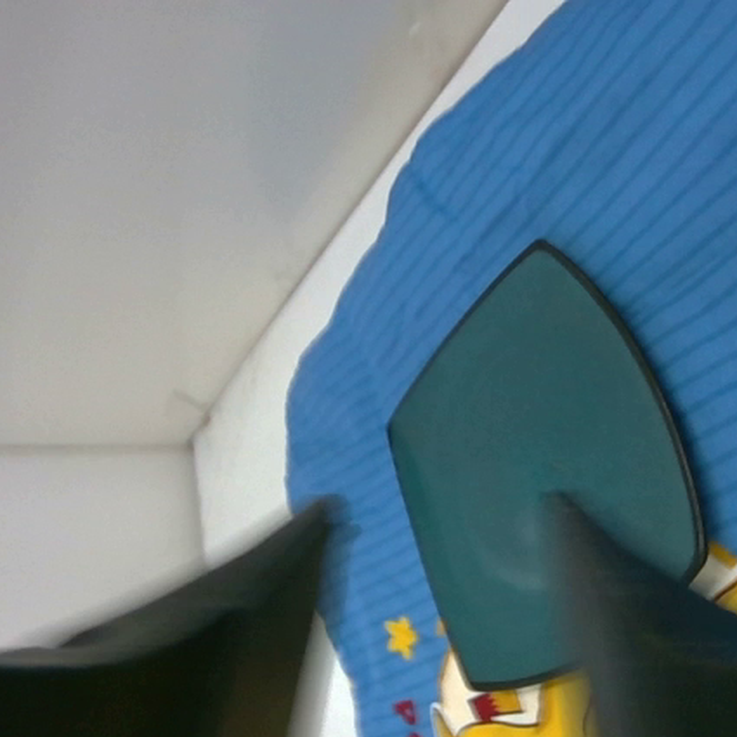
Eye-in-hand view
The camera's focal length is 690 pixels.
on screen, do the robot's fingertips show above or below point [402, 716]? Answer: Above.
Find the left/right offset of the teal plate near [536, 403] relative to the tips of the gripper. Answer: Right: 39 mm.
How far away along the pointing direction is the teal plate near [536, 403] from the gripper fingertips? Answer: About 138 mm.
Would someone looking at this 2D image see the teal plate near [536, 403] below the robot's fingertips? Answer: No.
